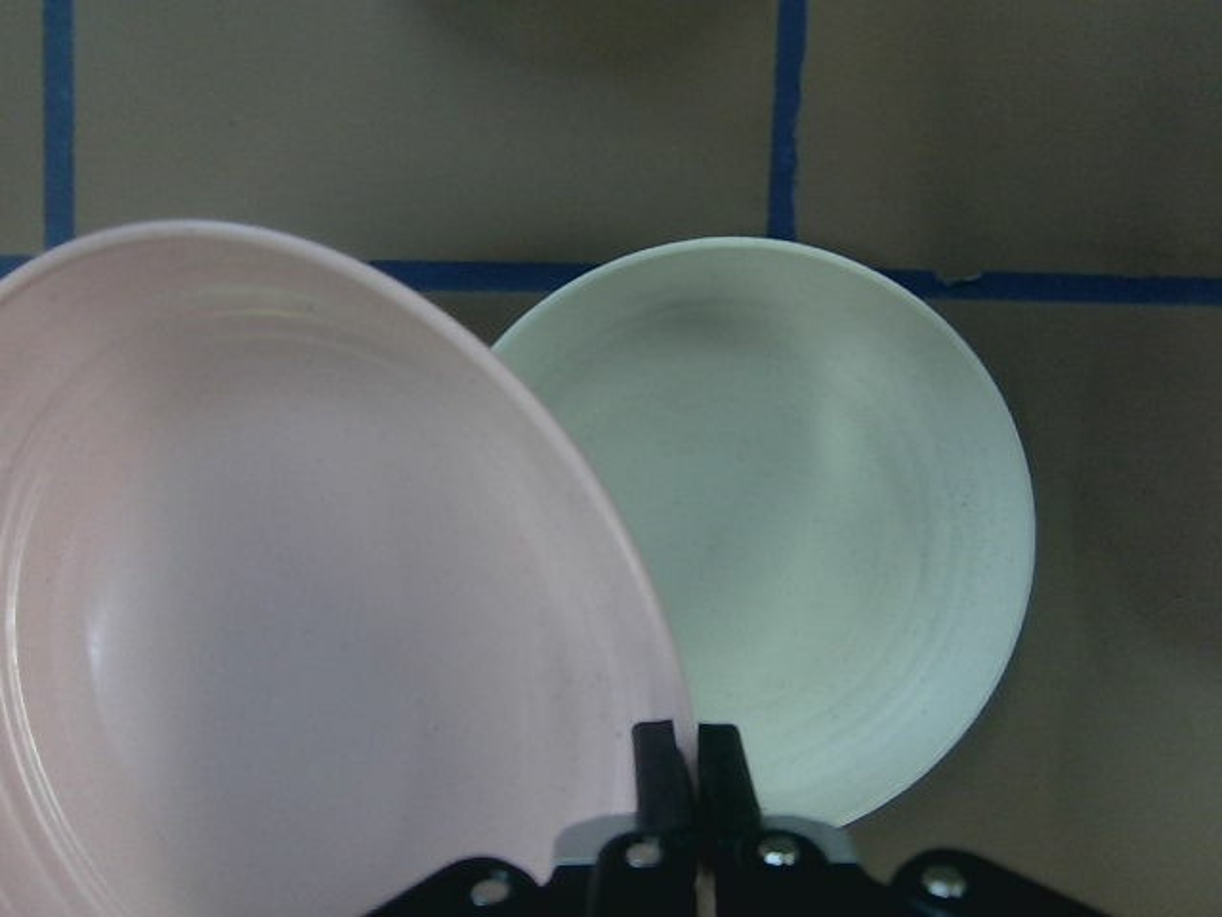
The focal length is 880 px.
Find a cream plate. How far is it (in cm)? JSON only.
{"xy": [804, 449], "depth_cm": 30.0}
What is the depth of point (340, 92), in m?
0.29
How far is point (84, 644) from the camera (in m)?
0.20
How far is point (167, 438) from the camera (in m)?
0.19
